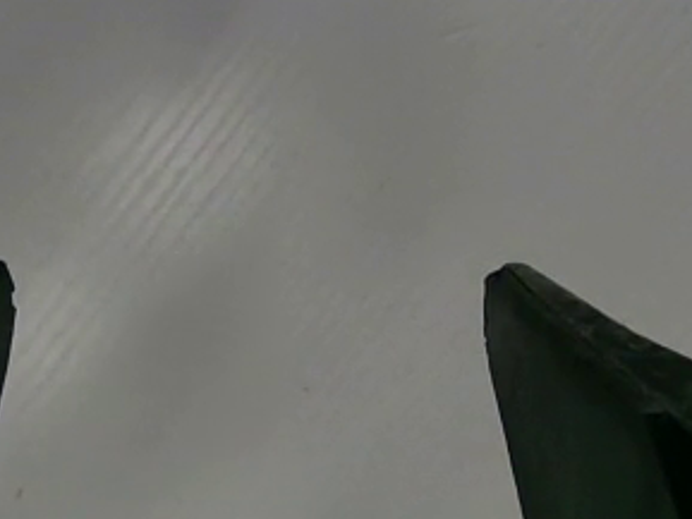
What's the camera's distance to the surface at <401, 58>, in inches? 9.3 inches
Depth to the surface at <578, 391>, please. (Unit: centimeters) 10.5 centimeters
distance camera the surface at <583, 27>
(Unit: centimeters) 25.2 centimeters
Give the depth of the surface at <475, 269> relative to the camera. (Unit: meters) 0.272 meters
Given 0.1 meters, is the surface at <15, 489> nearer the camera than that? No
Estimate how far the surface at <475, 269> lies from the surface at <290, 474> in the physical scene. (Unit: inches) 3.2 inches
